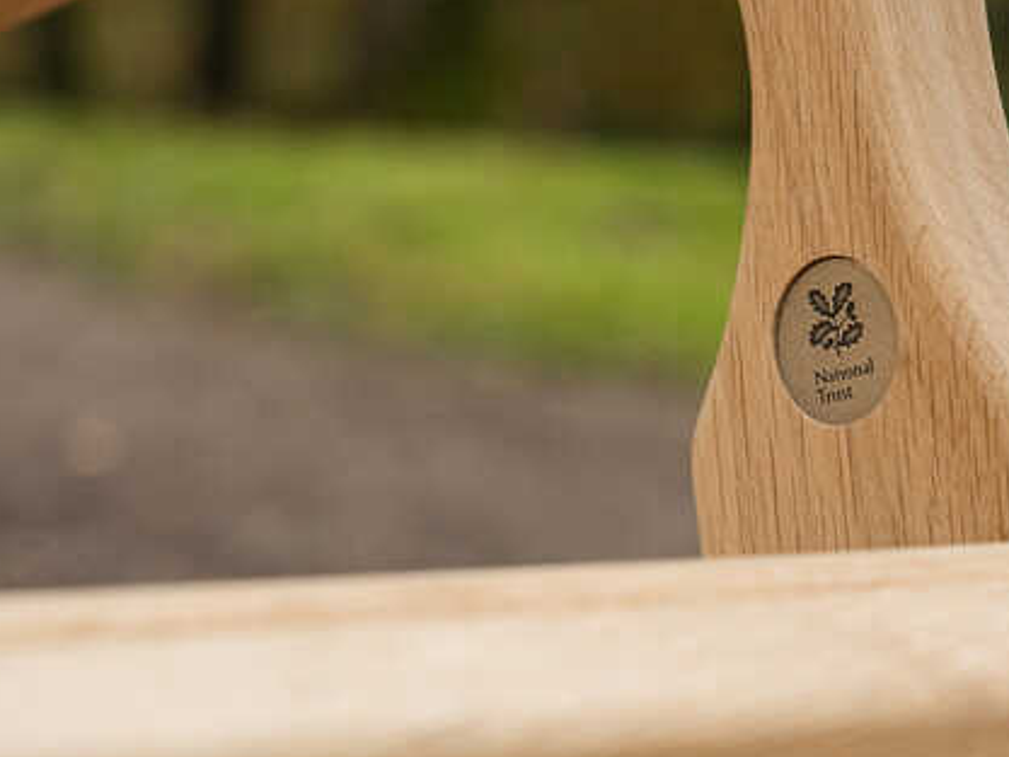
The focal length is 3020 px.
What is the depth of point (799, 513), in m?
0.616
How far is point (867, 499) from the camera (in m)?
0.611
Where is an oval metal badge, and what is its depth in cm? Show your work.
Position in the image: (835, 342)
Edge pixels: (833, 257), (838, 424)
Span in pixels = √((838 - 833)² + (424 - 257)²) = 167 px
Actual span ≈ 3.4 cm
Depth = focal length · actual span / span in pixels = 3020 · 3.4 / 167 = 61.5 cm
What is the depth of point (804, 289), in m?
0.617
